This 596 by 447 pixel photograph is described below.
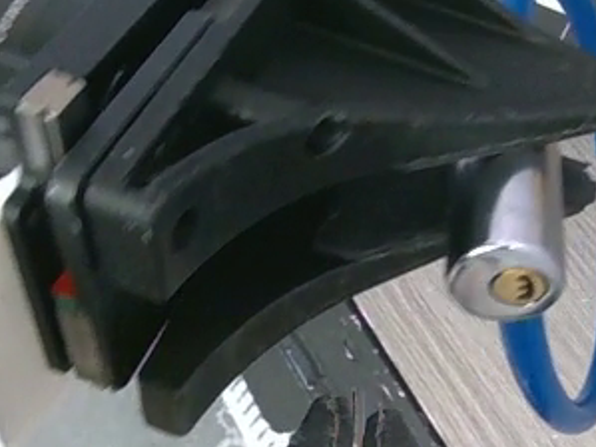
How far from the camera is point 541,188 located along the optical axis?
7.03 inches

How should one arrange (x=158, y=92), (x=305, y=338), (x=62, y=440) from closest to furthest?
1. (x=158, y=92)
2. (x=305, y=338)
3. (x=62, y=440)

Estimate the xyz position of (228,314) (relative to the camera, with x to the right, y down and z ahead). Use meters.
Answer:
(-0.014, 0.020, 0.184)

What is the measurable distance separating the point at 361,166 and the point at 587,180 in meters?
0.075

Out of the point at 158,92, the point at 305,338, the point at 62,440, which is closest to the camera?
the point at 158,92

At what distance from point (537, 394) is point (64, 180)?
0.533 ft

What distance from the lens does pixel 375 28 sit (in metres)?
0.185

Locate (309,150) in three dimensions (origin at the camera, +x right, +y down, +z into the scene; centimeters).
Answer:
(0.3, -1.3, 16.1)

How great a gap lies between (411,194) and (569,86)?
0.043 meters

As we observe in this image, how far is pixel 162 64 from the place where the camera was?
15.4 cm

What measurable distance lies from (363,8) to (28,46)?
2.61 inches

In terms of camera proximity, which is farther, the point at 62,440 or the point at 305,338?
the point at 62,440

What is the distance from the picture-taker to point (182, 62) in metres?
0.155

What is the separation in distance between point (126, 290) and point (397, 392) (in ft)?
1.246

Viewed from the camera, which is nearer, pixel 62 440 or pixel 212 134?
pixel 212 134

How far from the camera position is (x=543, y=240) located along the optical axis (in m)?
0.167

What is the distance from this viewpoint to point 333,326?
0.550m

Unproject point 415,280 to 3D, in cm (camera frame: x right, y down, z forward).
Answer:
(7.1, 3.4, 51.2)

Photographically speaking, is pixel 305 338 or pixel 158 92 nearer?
pixel 158 92

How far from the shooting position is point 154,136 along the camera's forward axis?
0.142 m

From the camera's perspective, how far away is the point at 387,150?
0.169m

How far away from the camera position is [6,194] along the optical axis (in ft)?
0.491

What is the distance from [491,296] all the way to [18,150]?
0.094 meters
